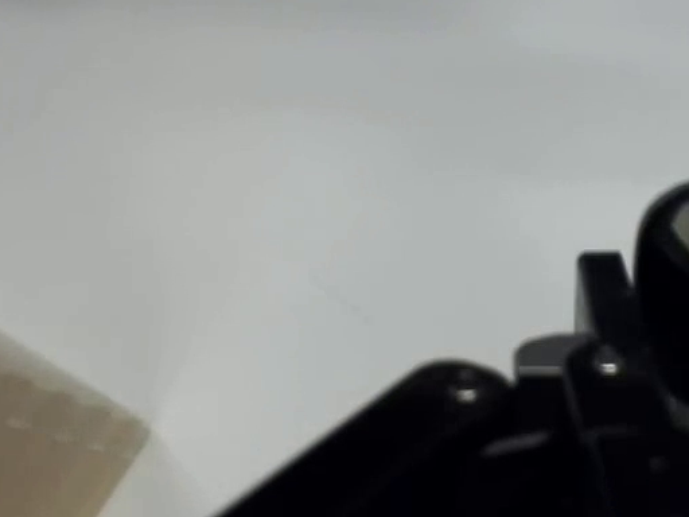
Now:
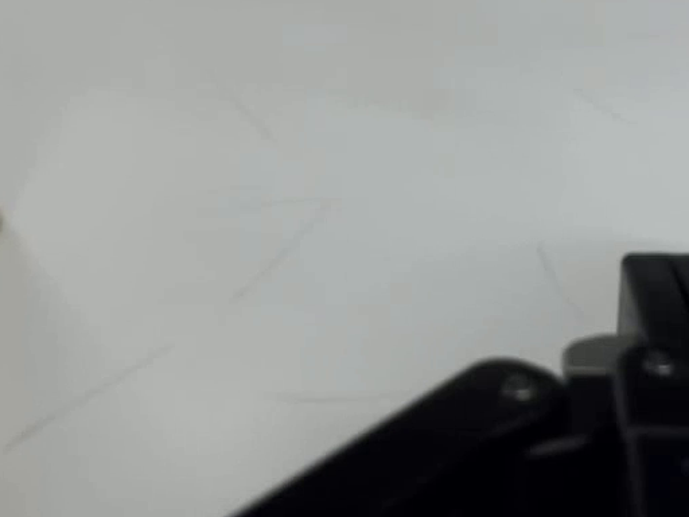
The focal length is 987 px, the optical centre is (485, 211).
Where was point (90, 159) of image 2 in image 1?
[218, 364]
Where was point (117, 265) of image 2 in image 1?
[246, 457]
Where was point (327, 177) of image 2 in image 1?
[426, 351]
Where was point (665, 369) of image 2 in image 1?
on the gripper
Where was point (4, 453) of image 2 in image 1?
out of view
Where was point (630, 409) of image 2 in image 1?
on the gripper
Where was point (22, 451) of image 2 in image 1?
out of view
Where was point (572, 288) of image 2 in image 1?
hidden
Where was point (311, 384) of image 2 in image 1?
out of view
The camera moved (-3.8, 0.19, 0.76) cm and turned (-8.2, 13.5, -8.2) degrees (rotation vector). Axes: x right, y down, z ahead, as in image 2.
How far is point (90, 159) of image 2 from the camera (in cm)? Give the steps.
Match in image 1: (218, 364)
Lens distortion: small
Corrected for the turn = (218, 364) rotated by (8.2, -13.5, 8.2) degrees = (-61, 169)
Disparity in x = -61 − 90 = -151 px
Pixels from centre = -61 − 485 = -546 px
Depth = (focal length × move right − pixels from centre × move ahead) / disparity = (987 × (-3.8) − (-546) × 0.76) / (-151) = (-3750.6 − (-414.96)) / (-151) = -3335.64 / (-151) = 22.1 cm
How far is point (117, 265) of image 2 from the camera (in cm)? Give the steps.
Match in image 1: (246, 457)
Lens distortion: small
Corrected for the turn = (246, 457) rotated by (8.2, -13.5, 8.2) degrees = (-37, 271)
Disparity in x = -37 − 117 = -154 px
Pixels from centre = -37 − 485 = -522 px
Depth = (focal length × move right − pixels from centre × move ahead) / disparity = (987 × (-3.8) − (-522) × 0.76) / (-154) = (-3750.6 − (-396.72)) / (-154) = -3353.88 / (-154) = 21.8 cm
